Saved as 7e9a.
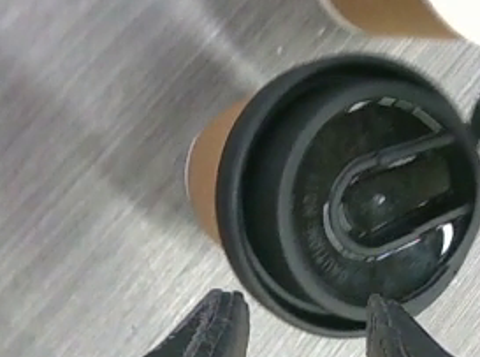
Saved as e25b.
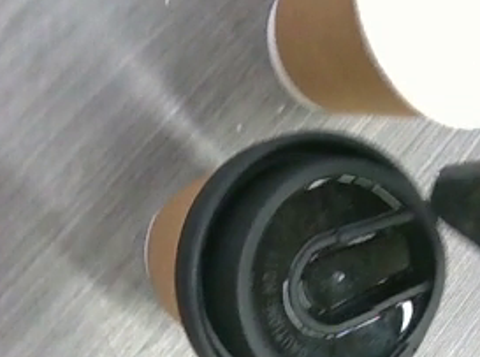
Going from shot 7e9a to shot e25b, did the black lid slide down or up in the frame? down
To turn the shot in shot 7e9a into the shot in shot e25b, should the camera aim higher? yes
